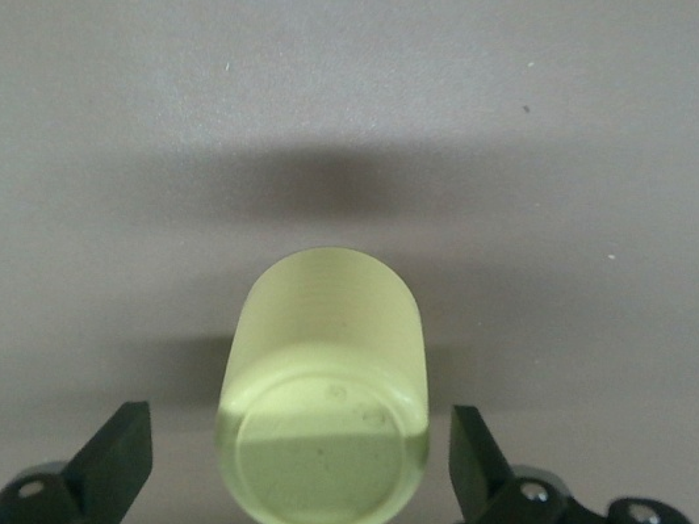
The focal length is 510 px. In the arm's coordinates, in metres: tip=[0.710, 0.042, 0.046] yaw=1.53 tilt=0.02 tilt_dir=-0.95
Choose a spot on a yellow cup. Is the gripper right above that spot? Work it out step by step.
Yellow cup: pixel (323, 414)
Going straight down, the gripper lands at: (306, 418)
Error right in the image ≈ 0.008 m
Error up in the image ≈ 0.020 m
Image right, in the arm's axes = (cos(yaw), sin(yaw)) = (cos(1.53), sin(1.53)) = (0.041, 0.999)
Image up, in the arm's axes = (-sin(yaw), cos(yaw)) = (-0.999, 0.041)
Move = error right × image right + error up × image up = 0.008 × (0.041, 0.999) + 0.020 × (-0.999, 0.041) = (-0.020, 0.009) m
Target = tip + move = (0.710, 0.042) + (-0.020, 0.009) = (0.690, 0.051) m
Length of the move = √((-0.020)² + 0.009²) = 0.022 m
Lined up (within 0.02 m)? 0.022 ≥ 0.02, so no
